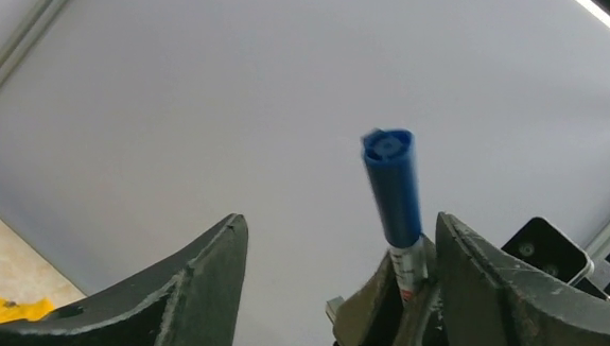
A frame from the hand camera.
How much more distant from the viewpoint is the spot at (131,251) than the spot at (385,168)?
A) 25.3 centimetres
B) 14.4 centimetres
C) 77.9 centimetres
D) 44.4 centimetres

C) 77.9 centimetres

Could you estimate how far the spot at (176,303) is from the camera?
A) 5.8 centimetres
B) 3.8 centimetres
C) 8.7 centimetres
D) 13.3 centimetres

C) 8.7 centimetres

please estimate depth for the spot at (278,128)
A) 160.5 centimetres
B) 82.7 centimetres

B) 82.7 centimetres

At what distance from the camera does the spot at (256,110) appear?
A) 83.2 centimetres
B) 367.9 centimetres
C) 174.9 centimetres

A) 83.2 centimetres

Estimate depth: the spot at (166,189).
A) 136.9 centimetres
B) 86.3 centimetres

B) 86.3 centimetres

